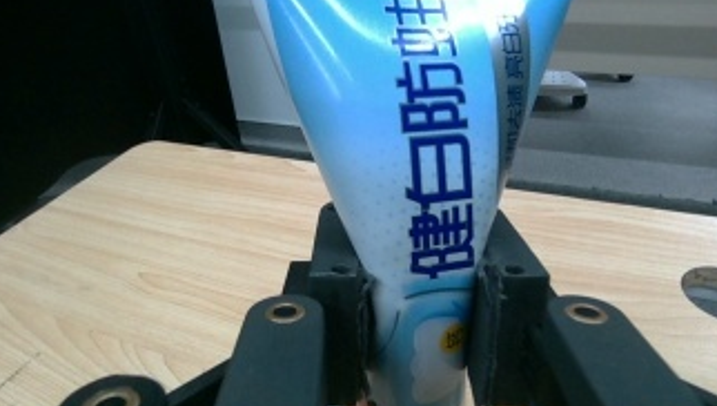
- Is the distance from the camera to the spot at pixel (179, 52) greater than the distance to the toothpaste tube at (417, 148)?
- yes
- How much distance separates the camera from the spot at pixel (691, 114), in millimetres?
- 1735 mm
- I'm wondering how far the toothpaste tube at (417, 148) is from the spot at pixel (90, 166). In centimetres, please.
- 169.1 cm
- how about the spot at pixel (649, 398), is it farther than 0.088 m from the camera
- no
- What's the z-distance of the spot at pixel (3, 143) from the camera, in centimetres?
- 124.2 cm
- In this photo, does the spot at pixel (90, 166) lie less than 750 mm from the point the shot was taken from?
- no
